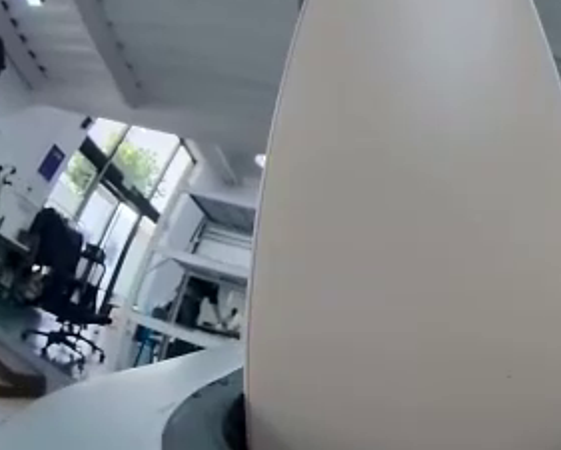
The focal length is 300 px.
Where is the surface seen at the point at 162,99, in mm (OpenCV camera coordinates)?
(-1341, -1274, 3324)

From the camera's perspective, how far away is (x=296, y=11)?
5.293 feet

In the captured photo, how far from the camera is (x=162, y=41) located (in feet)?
8.299

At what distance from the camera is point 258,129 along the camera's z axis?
3.136 metres

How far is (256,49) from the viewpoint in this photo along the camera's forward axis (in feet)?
7.377

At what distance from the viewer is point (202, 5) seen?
80.03 inches

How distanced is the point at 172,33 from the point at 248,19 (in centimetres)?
78.4

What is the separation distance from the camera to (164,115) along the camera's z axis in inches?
135.13

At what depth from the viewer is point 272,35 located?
2062 mm

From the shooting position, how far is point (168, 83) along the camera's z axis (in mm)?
3032

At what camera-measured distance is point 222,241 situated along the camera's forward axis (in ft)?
25.865

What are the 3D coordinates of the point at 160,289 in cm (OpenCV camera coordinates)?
(-227.2, 119.0, 615.1)

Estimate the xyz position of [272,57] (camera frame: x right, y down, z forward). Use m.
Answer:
(-0.145, -1.281, 2.262)
